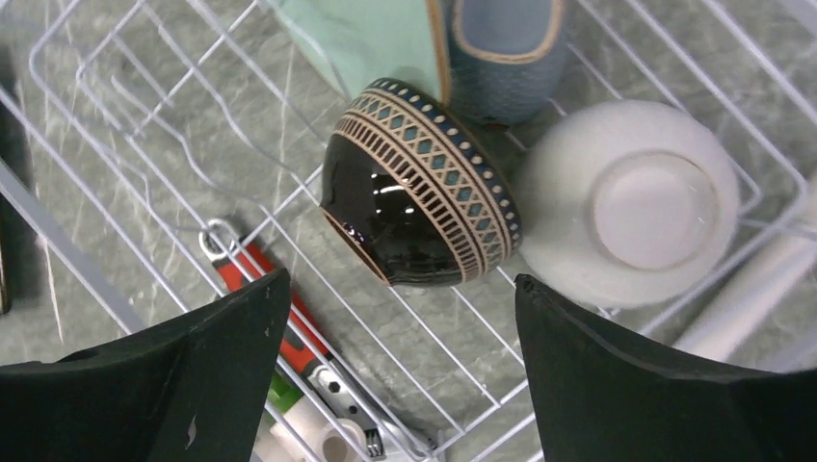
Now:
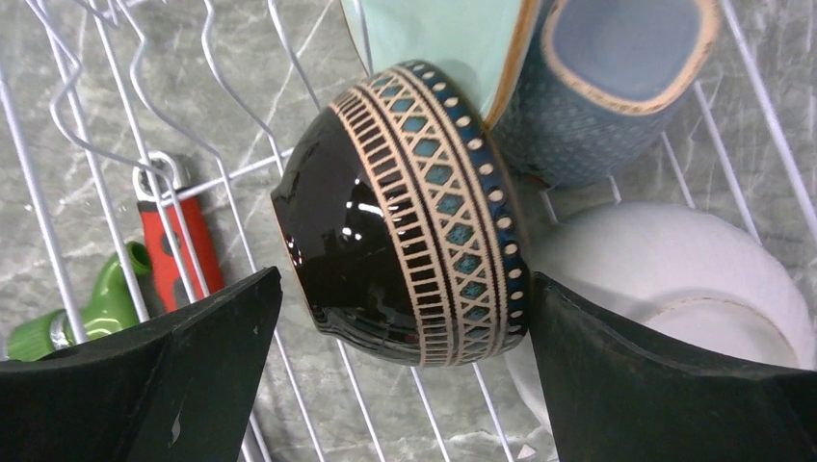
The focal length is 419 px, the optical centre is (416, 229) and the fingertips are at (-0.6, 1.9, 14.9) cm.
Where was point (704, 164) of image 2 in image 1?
[621, 62]
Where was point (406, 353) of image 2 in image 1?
[451, 275]
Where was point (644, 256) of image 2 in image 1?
[587, 148]
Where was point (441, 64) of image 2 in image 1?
[397, 74]
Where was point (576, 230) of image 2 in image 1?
[541, 149]
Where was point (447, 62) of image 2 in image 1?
[399, 70]
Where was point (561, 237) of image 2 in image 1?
[532, 158]
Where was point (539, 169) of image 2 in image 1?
[494, 118]
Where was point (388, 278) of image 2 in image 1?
[419, 226]
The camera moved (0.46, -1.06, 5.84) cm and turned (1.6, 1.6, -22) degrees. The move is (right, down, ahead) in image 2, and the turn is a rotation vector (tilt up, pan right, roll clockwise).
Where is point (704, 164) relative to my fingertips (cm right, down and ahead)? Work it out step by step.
In image 1: (621, 62)
Lens distortion: small
With the camera's turn undone = (621, 62) rotated by (-1.6, -1.6, 22) degrees = (649, 162)
Parallax in x = 649 - 704 = -55 px
Pixels from centre = 649 - 416 = 233 px
Depth = (focal length × move right - pixels from centre × move ahead) / parallax = (419 × 0.46 - 233 × 5.84) / (-55) = (192.74 - 1360.72) / (-55) = -1167.98 / (-55) = 21.2 cm
Right of the camera ≈ 14.8 cm
Down from the camera ≈ -3.3 cm
From the fingertips = (right, down, depth) - fingertips = (14.8, -3.3, 21.2) - (-0.6, 1.9, 14.9) = (15.4, -5.2, 6.3) cm
Between the fingers? no
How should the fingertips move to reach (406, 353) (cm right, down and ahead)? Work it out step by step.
In image 1: (451, 275)
Lens distortion: small
With the camera's turn undone = (451, 275) rotated by (-1.6, -1.6, 22) degrees = (418, 294)
Parallax in y = 294 - 353 = -59 px
Pixels from centre = 294 - 229 = 65 px
Depth = (focal length × move down - pixels from centre × move ahead) / parallax = (419 × (-1.06) - 65 × 5.84) / (-59) = (-444.14 - 379.6) / (-59) = -823.74 / (-59) = 14.0 cm
Right of the camera = (x - centre x) × depth / focal length = (406 - 416) × 14.0 / 419 = -0.3 cm
Down from the camera = (y - centre y) × depth / focal length = (353 - 229) × 14.0 / 419 = 4.1 cm
From the fingertips = (right, down, depth) - fingertips = (-0.3, 4.1, 14.0) - (-0.6, 1.9, 14.9) = (0.3, 2.2, -0.9) cm
Between the fingers? yes
